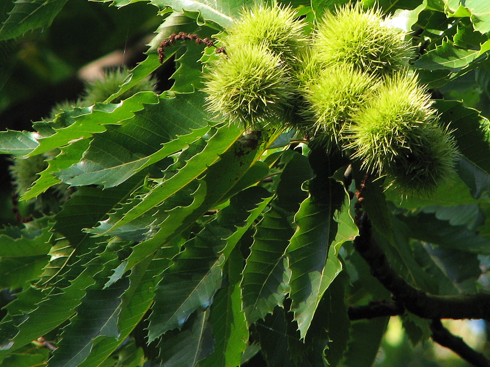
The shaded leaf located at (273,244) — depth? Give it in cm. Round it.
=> 60 cm
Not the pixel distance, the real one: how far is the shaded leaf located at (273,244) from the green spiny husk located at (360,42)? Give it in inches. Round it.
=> 6 in
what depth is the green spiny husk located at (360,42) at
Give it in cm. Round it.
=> 59 cm
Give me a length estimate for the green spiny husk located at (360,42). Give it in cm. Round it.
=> 6 cm
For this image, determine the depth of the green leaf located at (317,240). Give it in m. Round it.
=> 0.59 m
